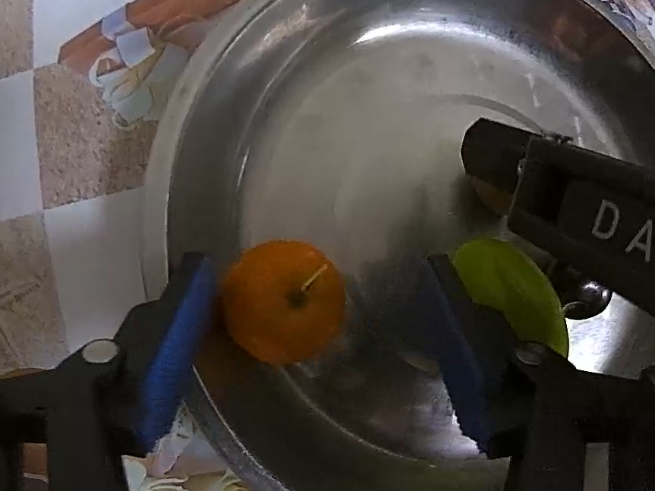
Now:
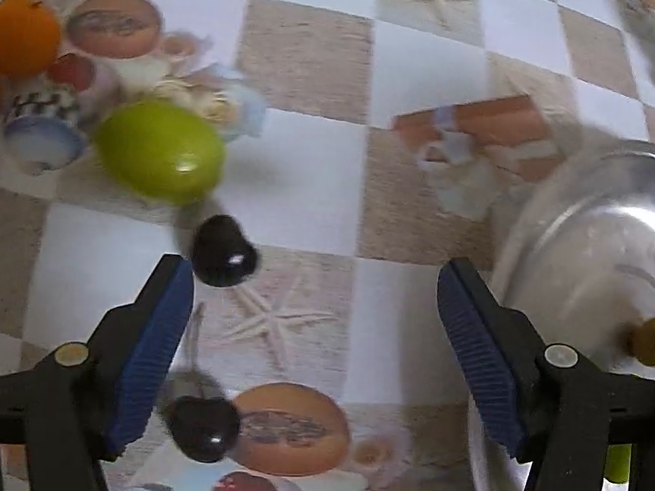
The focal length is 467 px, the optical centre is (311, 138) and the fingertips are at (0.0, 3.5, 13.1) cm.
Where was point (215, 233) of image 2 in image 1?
out of view
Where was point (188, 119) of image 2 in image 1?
out of view
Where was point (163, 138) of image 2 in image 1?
out of view
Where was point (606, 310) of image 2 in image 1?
[424, 163]
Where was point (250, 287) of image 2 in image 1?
out of view
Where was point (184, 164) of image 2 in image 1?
out of view
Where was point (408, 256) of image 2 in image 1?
[98, 189]
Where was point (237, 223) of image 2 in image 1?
out of view
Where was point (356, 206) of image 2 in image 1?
[34, 155]
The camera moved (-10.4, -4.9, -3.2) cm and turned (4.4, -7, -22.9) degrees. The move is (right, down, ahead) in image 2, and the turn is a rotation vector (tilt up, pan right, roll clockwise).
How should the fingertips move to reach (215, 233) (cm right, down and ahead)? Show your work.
In image 1: out of view, so can't triangulate
Estimated depth ≈ 16.6 cm
Right of the camera ≈ -3.5 cm
Down from the camera ≈ 3.5 cm
From the fingertips = (right, down, depth) - fingertips = (-3.5, 3.5, 16.6) - (0.0, 3.5, 13.1) = (-3.5, 0.0, 3.5) cm
Is that point where the fingertips would close? no
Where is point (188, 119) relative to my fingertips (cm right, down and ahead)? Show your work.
In image 1: out of view, so can't triangulate
Estimated depth ≈ 17.1 cm
Right of the camera = (x - centre x) * depth / focal length = (188 - 311) * 17.1 / 467 = -4.5 cm
Down from the camera = (y - centre y) * depth / focal length = (119 - 138) * 17.1 / 467 = -0.7 cm
From the fingertips = (right, down, depth) - fingertips = (-4.5, -0.7, 17.1) - (0.0, 3.5, 13.1) = (-4.5, -4.2, 4.0) cm
Is that point where the fingertips would close? no
